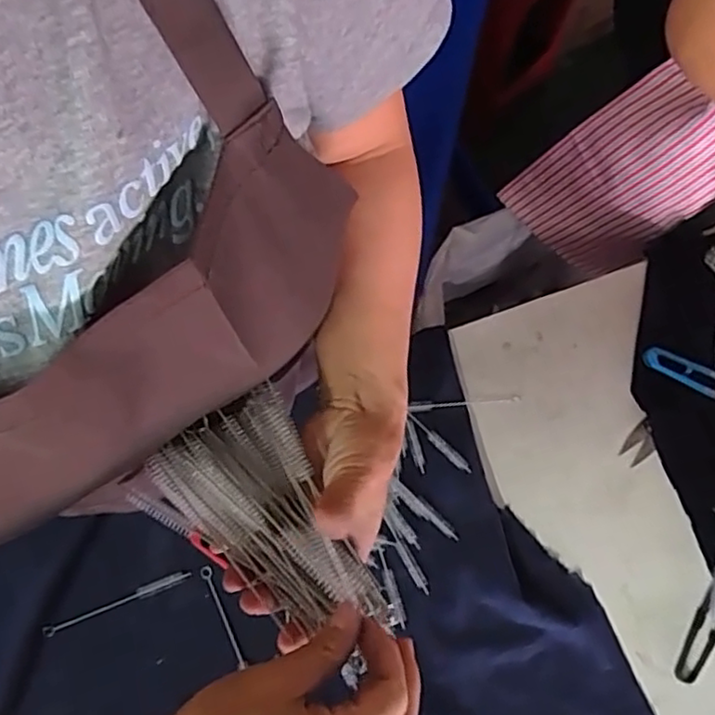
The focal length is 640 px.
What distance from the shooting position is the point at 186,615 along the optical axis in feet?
2.009

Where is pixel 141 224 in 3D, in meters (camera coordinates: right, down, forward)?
(-0.079, -0.049, 0.230)

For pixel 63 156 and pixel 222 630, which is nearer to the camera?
pixel 63 156

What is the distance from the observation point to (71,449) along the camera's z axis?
0.254 meters

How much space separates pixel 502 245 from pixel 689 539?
44.8cm

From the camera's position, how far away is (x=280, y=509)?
358mm

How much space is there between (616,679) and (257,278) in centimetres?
55.0

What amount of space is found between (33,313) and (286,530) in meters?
0.186

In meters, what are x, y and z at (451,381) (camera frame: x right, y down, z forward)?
(0.098, 0.024, 0.671)

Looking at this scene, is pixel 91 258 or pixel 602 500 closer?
pixel 91 258

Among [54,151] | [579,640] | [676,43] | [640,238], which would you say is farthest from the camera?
[640,238]

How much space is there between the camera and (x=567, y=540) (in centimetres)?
63.6

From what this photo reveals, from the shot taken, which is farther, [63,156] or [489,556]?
[489,556]

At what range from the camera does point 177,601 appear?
2.019 ft

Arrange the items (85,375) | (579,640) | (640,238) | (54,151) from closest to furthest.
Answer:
(54,151) < (85,375) < (579,640) < (640,238)

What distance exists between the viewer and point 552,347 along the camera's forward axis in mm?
685

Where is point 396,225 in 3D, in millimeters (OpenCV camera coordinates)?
(24, -83, 400)

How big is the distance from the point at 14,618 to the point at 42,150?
55.2cm

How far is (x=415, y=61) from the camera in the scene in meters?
0.341

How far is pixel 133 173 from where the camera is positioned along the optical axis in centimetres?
20.9

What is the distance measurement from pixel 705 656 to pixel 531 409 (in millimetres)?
270

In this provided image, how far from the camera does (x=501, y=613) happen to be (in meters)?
0.607

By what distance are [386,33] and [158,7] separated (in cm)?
14.6
